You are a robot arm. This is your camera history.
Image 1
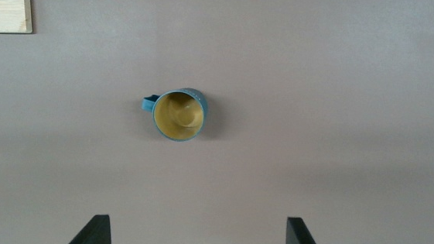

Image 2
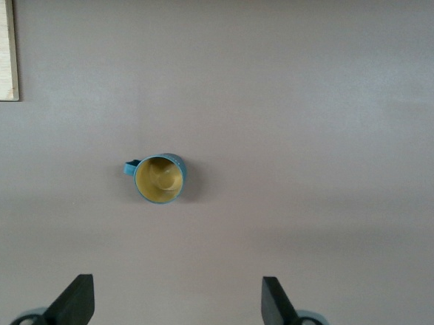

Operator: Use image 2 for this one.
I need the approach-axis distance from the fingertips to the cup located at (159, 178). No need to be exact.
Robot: The cup located at (159, 178): 40 centimetres.
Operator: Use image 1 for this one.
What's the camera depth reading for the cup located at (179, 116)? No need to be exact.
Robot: About 56 centimetres.
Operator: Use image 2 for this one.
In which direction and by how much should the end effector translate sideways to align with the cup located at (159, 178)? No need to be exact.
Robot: I'd say 6 centimetres left.
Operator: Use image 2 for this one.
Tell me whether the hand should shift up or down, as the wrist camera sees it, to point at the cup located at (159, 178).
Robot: Shift up.
